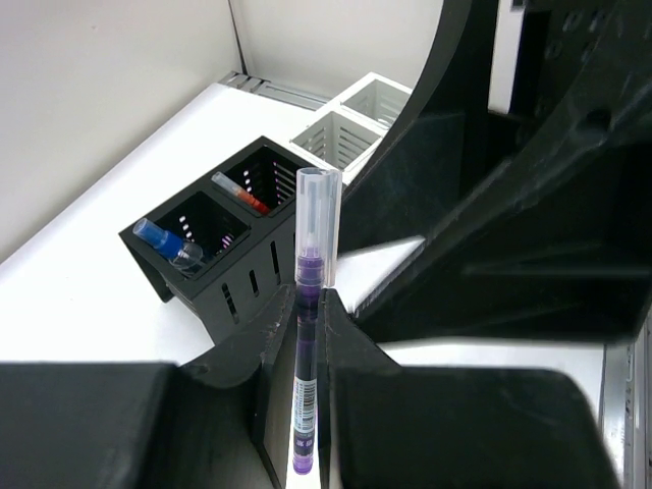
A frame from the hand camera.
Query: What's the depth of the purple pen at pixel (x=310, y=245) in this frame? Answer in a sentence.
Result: The depth of the purple pen at pixel (x=310, y=245) is 130 millimetres.
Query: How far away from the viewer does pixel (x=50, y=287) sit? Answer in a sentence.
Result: Pixel (x=50, y=287) has a depth from the camera of 476 millimetres.
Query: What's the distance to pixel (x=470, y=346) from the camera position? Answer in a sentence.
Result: Pixel (x=470, y=346) is at a depth of 437 millimetres.
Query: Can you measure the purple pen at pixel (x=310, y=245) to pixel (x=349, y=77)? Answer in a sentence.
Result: Taking depth into account, the purple pen at pixel (x=310, y=245) and pixel (x=349, y=77) are 684 millimetres apart.
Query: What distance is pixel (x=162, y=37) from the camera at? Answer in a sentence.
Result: In this image, the depth of pixel (x=162, y=37) is roughly 603 millimetres.
